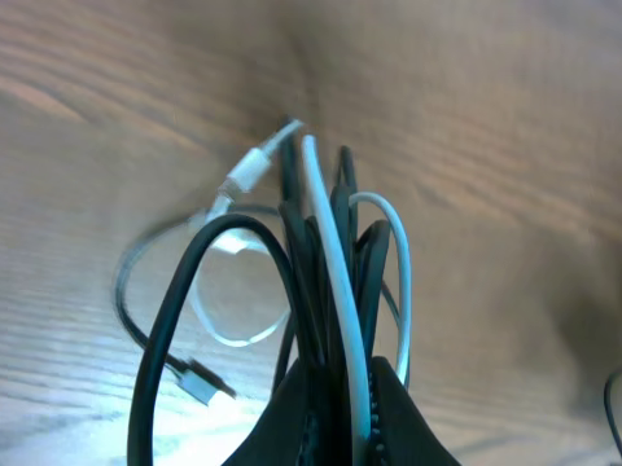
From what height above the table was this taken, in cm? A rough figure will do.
31 cm.
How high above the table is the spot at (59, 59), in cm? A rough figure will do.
0 cm.
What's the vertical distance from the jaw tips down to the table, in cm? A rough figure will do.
21 cm.
